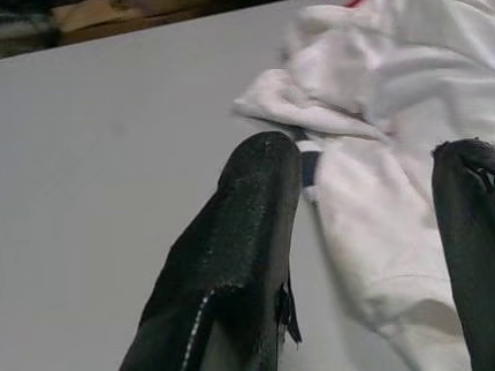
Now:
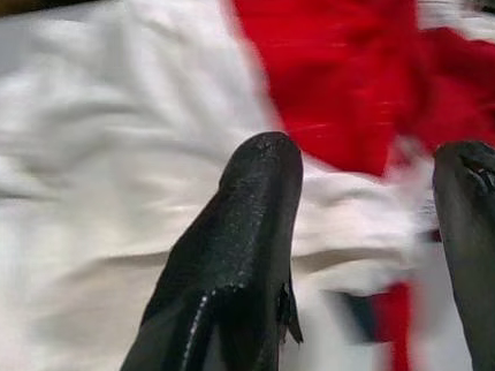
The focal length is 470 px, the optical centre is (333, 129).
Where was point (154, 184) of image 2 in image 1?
[492, 122]
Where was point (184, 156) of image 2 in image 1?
out of view
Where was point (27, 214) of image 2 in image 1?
[365, 147]
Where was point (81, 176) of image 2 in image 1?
[411, 119]
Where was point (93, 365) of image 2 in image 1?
hidden
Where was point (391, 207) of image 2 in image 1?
out of view
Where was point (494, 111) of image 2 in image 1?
out of view
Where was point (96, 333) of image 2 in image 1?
hidden
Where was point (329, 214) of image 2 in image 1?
out of view
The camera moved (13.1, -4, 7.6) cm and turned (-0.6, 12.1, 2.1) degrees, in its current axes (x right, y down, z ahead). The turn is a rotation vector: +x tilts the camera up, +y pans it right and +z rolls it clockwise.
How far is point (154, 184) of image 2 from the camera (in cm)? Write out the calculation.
Same point in image 1: (492, 122)
Lens distortion: small
With the camera's turn undone = (492, 122) rotated by (0.6, -12.1, -2.1) degrees = (387, 114)
Shift in x = 387 - 154 = 233 px
Pixels from centre = 387 - 333 = 54 px
Depth = (focal length * move right - pixels from centre * move ahead) / shift = (470 * 13.1 - 54 * 7.6) / 233 = (6157 - 410.4) / 233 = 5746.6 / 233 = 24.7 cm
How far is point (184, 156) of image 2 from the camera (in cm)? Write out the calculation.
Same point in image 1: out of view, so can't triangulate
Depth ≈ 25.0 cm
